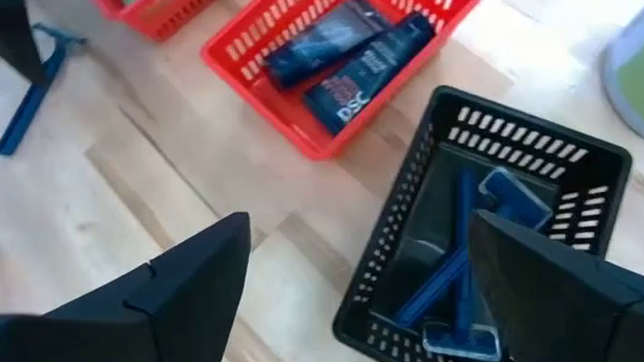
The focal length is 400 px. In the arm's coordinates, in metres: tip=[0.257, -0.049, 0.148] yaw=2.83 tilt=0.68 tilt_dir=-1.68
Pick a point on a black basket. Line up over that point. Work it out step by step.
Black basket: at (427, 198)
Where the gripper would land: (385, 264)
Gap right in the image: about 0.029 m
Gap up in the image: about 0.043 m
Image right, in the arm's axes = (cos(yaw), sin(yaw)) = (cos(2.83), sin(2.83)) = (-0.952, 0.307)
Image up, in the arm's axes = (-sin(yaw), cos(yaw)) = (-0.307, -0.952)
Move = gap right * image right + gap up * image up = 0.029 * (-0.952, 0.307) + 0.043 * (-0.307, -0.952) = (-0.041, -0.032) m
Target = tip + move = (0.257, -0.049) + (-0.041, -0.032) = (0.216, -0.081) m
Length of the move = sqrt((-0.041)^2 + (-0.032)^2) = 0.052 m
Already lined up (within 0.02 m)? 0.052 >= 0.02, so no
